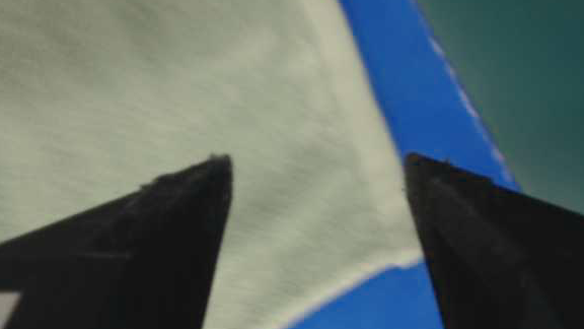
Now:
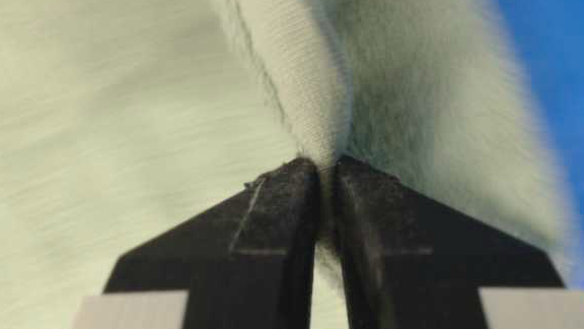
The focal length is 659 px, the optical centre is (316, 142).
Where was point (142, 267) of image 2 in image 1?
on the gripper
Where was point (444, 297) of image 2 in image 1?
on the gripper
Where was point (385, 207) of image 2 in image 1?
on the gripper
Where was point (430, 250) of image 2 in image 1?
on the gripper
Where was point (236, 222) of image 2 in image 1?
on the gripper
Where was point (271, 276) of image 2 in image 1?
on the gripper
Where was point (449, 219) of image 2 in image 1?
on the gripper
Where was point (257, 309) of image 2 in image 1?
on the gripper
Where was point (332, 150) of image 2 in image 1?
moved
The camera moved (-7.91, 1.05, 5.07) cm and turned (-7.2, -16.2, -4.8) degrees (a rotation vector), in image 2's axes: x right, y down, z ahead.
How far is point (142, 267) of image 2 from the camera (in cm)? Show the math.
Same point in image 1: it moves with the camera, so can't triangulate
Depth ≈ 8.4 cm
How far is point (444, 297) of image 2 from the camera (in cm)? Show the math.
Same point in image 1: it moves with the camera, so can't triangulate
Depth ≈ 7.9 cm
